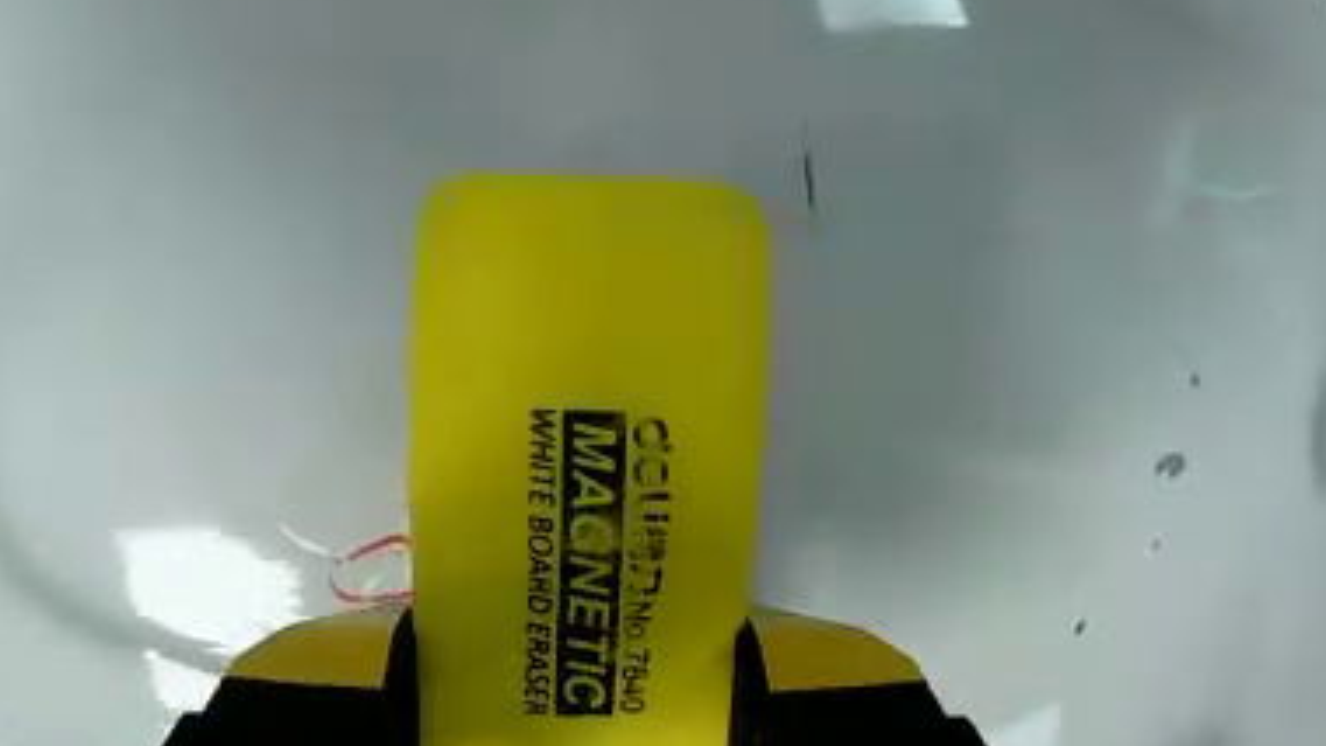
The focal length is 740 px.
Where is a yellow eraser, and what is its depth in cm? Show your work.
Pixel: (589, 383)
Endpoints: (411, 523), (757, 523)
Size in pixels = 757 - 411 = 346 px
True size ≈ 4.5 cm
Depth = focal length · true size / size in pixels = 740 · 4.5 / 346 = 9.6 cm
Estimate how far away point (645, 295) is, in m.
0.092
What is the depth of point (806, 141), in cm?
16.6
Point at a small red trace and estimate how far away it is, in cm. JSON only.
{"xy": [358, 565], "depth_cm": 14.7}
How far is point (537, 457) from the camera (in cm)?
9.1
